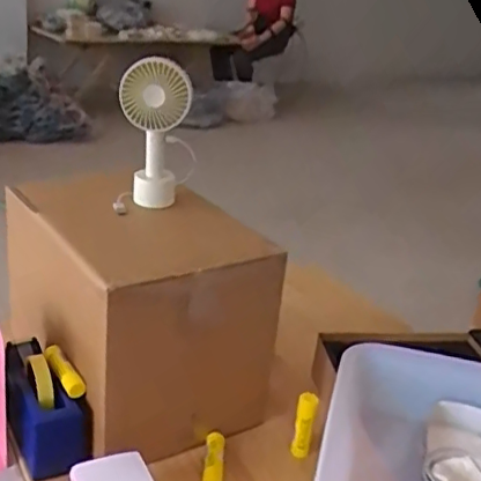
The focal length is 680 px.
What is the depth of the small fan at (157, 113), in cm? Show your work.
Endpoints: (154, 56), (160, 208)
Real size ≈ 22.5 cm
Size in the image = √((160 − 154)² + (208 − 56)²) = 152 px
Distance = focal length × real size / size in the image = 680 × 22.5 / 152 = 100.7 cm
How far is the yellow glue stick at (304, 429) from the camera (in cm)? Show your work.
Endpoints: (310, 391), (296, 458)
Real size ≈ 9.5 cm
Size in the image = √((310 − 296)² + (458 − 391)²) = 68 px
Distance = focal length × real size / size in the image = 680 × 9.5 / 68 = 95.0 cm
